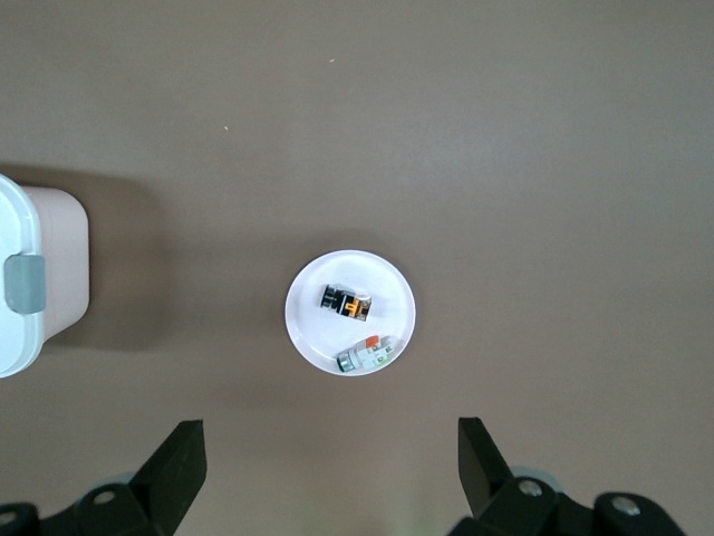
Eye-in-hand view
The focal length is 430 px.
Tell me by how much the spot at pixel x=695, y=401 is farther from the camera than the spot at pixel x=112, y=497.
542 mm.
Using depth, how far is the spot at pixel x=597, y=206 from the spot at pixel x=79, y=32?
737 mm.
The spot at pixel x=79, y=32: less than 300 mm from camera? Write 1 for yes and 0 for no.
0
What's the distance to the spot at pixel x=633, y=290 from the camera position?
616 mm.
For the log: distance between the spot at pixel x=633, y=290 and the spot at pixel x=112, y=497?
685 mm.
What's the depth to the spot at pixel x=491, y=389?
648 mm.
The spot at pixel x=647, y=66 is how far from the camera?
561 mm.
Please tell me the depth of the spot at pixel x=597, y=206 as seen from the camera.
596 mm.
